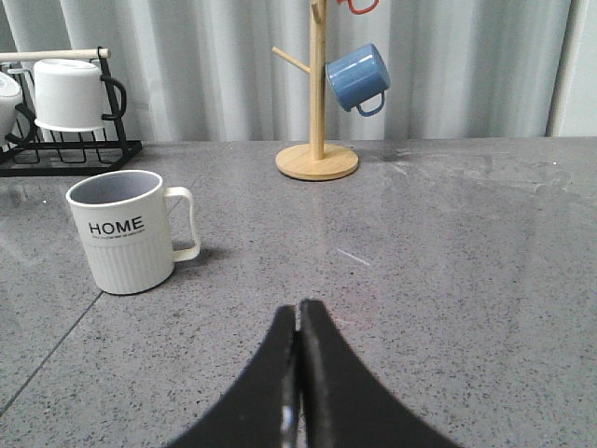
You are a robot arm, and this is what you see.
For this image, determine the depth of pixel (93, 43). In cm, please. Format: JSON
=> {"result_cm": 79.2}
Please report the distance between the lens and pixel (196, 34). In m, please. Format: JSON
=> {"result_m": 0.797}
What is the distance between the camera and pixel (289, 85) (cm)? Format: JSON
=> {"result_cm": 80.1}
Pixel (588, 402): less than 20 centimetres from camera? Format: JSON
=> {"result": false}
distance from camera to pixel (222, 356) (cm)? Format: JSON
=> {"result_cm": 35.6}
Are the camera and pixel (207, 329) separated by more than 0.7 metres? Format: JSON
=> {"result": false}
